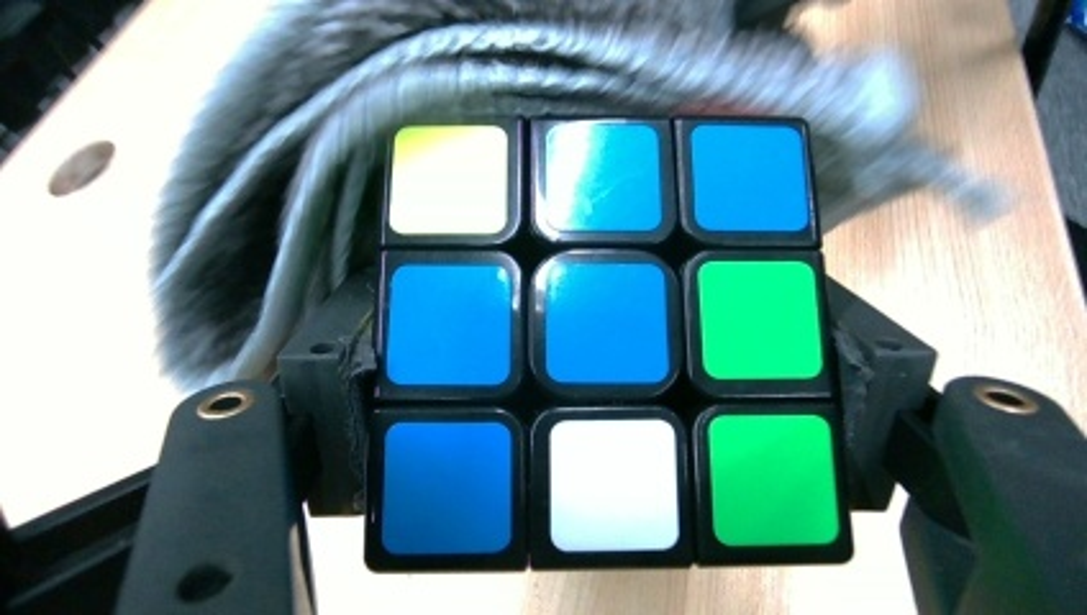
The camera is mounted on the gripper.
How much distance separates the camera from the colour puzzle cube? Answer in a sentence. Answer: Its depth is about 8 centimetres.
width check, the colour puzzle cube vs 4 centimetres: is it wider Answer: yes
